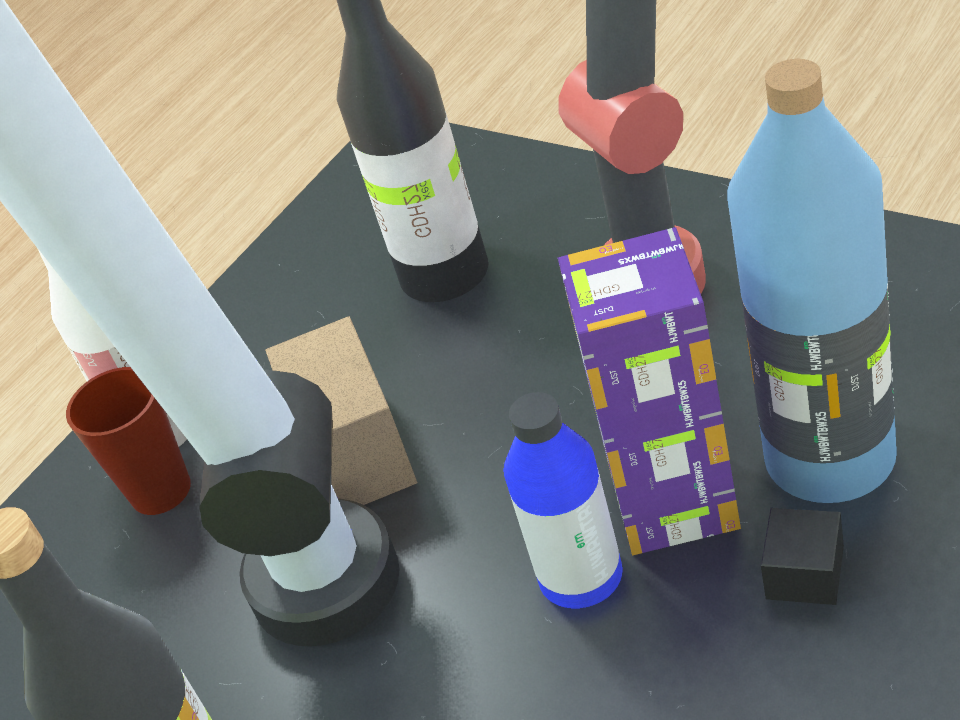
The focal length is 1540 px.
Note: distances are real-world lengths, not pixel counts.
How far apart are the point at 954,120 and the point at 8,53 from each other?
1797 millimetres

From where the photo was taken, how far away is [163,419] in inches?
43.66

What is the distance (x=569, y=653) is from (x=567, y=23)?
6.173 ft

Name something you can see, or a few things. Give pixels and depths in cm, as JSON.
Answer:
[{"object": "bottle", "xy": [815, 294], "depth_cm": 89.1}]

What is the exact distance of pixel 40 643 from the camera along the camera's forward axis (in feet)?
2.53

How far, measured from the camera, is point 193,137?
2.70 metres

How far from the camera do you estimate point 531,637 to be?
99.6cm

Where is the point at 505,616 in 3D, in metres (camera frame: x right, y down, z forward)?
(0.017, 0.168, 1.012)

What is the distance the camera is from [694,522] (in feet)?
3.31

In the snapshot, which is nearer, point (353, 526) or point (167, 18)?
point (353, 526)

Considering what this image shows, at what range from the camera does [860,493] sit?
1.01 metres

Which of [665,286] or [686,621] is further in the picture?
[686,621]

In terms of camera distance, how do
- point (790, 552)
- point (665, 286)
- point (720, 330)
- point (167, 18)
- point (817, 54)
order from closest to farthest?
point (665, 286)
point (790, 552)
point (720, 330)
point (817, 54)
point (167, 18)

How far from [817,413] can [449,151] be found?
0.37 metres

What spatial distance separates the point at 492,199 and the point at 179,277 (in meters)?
0.52

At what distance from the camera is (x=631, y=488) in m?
0.98

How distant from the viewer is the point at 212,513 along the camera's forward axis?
942 millimetres

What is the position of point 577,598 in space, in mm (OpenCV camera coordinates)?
(63, 154, 996)
